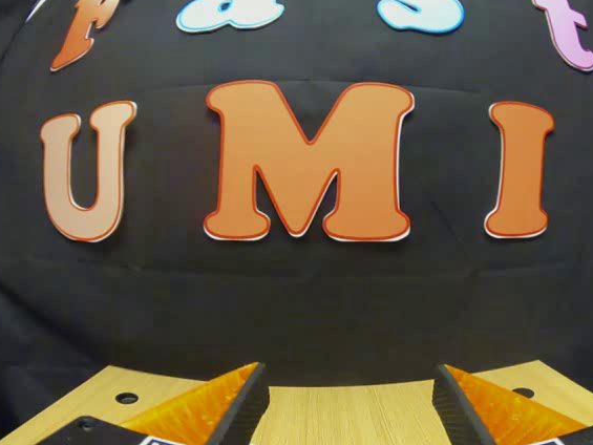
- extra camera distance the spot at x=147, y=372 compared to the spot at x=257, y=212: 13 cm.
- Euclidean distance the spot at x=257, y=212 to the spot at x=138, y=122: 33 cm.
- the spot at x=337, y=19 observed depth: 54 cm.
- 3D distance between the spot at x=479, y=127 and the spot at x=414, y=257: 32 cm.
